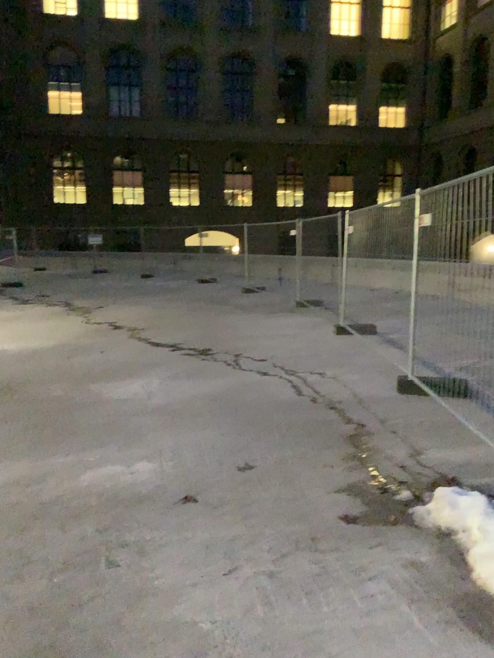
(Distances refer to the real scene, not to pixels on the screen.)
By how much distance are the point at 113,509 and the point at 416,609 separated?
5.43ft

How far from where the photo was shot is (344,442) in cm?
407

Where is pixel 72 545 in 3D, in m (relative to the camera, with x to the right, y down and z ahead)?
(-0.85, 1.09, 2.65)

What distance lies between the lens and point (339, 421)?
4527 millimetres

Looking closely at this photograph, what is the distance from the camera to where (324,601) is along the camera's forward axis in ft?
7.34

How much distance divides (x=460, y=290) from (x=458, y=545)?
217 cm

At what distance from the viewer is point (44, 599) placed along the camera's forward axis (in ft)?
7.37

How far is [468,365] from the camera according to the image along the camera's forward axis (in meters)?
4.12

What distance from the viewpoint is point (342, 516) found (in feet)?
9.65

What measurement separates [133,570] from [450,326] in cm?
301

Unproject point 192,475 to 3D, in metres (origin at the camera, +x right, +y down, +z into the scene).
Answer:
(-0.34, 0.98, 3.48)

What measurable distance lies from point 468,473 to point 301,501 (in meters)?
1.14

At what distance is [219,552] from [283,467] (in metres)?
1.09

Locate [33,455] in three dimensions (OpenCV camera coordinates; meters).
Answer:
(-1.49, 0.94, 3.82)

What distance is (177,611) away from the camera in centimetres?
218

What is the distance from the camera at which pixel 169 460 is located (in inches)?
147

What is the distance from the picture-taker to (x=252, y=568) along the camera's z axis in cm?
247
